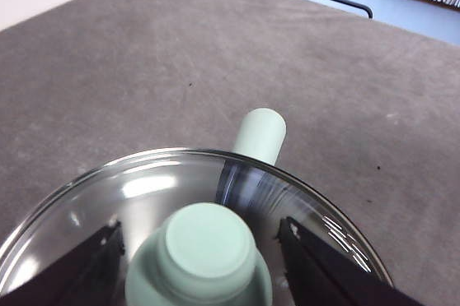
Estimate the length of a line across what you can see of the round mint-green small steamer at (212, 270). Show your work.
True span ~ 4.8 cm
Edges: (128, 270), (268, 270)
Apparent span = 268 - 128 = 140 px
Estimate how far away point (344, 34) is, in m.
0.627
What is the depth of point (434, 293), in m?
0.306
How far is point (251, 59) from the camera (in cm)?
54.6
